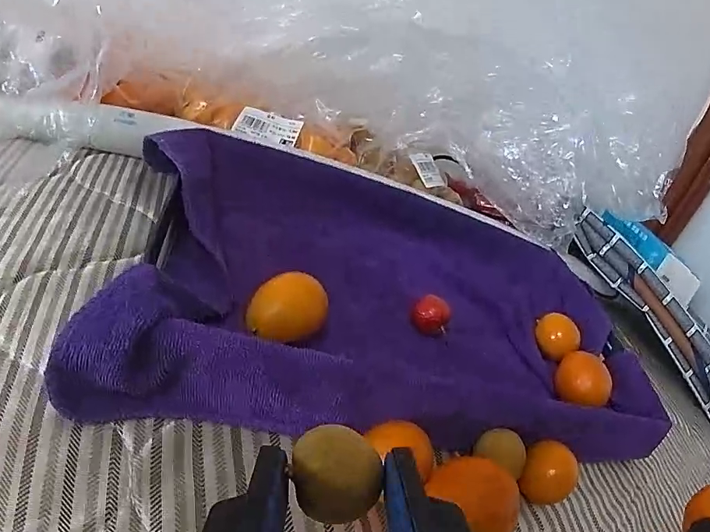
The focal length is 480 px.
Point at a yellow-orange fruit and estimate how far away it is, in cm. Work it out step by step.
Position in the image: (287, 306)
Edges: (250, 300), (327, 313)
Apparent size = √((327 − 250)² + (313 − 300)²) = 78 px
True size ≈ 3.7 cm
Distance = focal length × true size / apparent size = 480 × 3.7 / 78 = 22.8 cm
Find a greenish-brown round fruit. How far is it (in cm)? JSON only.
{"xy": [337, 484], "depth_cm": 11.1}
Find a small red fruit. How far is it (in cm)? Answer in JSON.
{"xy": [432, 314], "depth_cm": 27.0}
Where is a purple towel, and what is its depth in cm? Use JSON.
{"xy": [342, 234], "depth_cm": 33.1}
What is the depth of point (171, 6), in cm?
35.9
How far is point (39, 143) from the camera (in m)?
0.285
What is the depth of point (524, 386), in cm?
28.2
